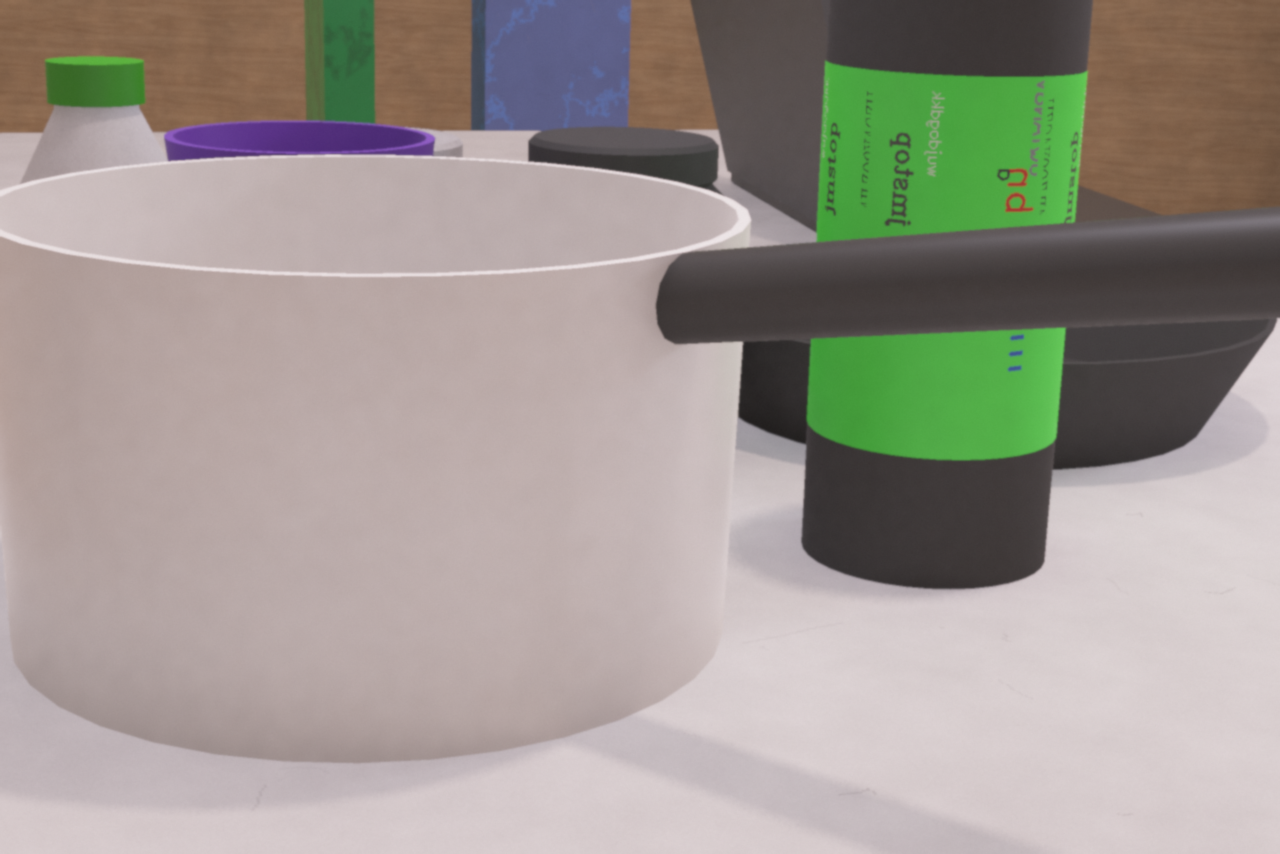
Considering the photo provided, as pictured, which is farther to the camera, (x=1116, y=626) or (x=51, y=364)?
(x=1116, y=626)

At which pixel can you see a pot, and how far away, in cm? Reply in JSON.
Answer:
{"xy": [442, 428], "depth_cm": 43.5}

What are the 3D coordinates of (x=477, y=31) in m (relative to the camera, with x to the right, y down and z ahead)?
(-0.200, -0.486, 2.415)

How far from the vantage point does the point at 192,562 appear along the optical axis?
1.459 feet

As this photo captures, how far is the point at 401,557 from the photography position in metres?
0.442

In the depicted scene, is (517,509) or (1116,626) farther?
(1116,626)

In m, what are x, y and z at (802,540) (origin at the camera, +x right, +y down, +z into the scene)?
(0.051, 0.036, 0.615)

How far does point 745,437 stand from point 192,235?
0.236 metres

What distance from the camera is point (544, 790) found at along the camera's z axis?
0.444 meters

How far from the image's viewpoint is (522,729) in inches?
18.30

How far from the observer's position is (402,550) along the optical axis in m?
0.442

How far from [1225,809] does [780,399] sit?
306 millimetres

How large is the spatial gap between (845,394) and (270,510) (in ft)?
0.669

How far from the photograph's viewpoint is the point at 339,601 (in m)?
0.443

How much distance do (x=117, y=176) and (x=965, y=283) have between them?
0.274m

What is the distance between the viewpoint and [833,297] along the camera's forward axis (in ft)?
1.412

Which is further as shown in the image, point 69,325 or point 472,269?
point 472,269

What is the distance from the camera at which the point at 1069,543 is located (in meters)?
0.626
